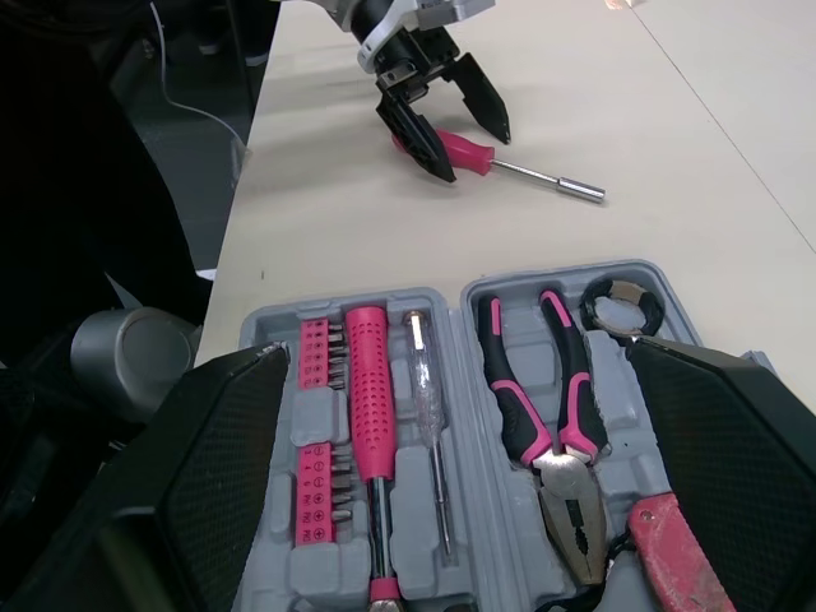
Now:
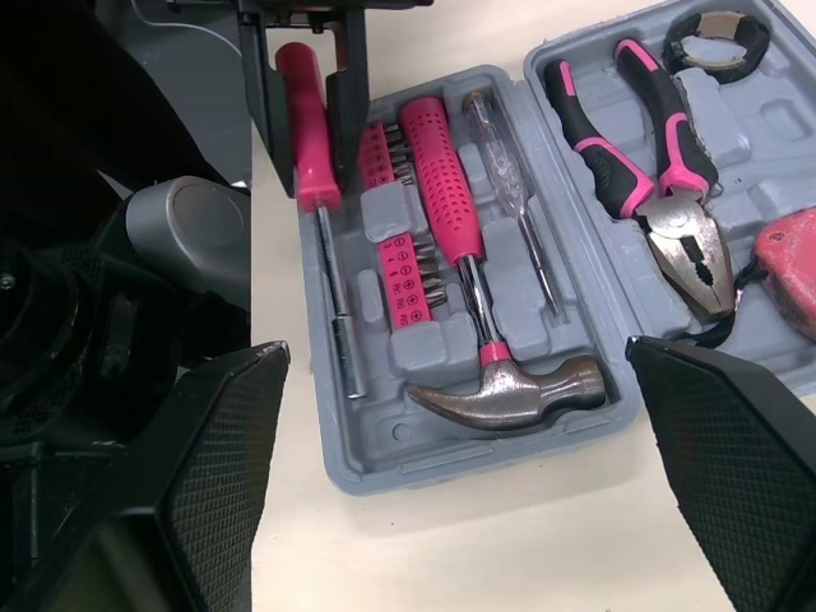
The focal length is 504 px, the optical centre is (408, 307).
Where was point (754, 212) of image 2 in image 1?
[632, 483]
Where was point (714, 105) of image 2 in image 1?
[612, 370]
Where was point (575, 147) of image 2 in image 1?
[492, 385]
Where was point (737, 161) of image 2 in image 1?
[626, 426]
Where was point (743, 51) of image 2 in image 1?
[643, 322]
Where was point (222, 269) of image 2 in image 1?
[157, 404]
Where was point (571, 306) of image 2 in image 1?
[462, 550]
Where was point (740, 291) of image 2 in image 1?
[612, 560]
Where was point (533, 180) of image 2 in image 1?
[450, 412]
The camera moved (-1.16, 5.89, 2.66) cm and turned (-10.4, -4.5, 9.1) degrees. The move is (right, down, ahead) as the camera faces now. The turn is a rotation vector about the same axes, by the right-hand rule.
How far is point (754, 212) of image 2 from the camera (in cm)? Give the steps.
Same point in image 1: (632, 483)
Lens distortion: small
With the camera's turn undone = (632, 483) rotated by (10.4, 4.5, -9.1) degrees = (689, 351)
Disparity in y = 351 - 212 = 139 px
Pixels from centre = 351 - 307 = 44 px
Depth = (focal length * move down - pixels from centre * move ahead) / disparity = (504 * 5.89 - 44 * 2.66) / 139 = (2968.56 - 117.04) / 139 = 2851.52 / 139 = 20.5 cm
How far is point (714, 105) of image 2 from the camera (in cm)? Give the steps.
Same point in image 1: (612, 370)
Lens distortion: small
With the camera's turn undone = (612, 370) rotated by (10.4, 4.5, -9.1) degrees = (660, 242)
Disparity in y = 242 - 105 = 137 px
Pixels from centre = 242 - 307 = -65 px
Depth = (focal length * move down - pixels from centre * move ahead) / disparity = (504 * 5.89 - (-65) * 2.66) / 137 = (2968.56 - (-172.9)) / 137 = 3141.46 / 137 = 22.9 cm
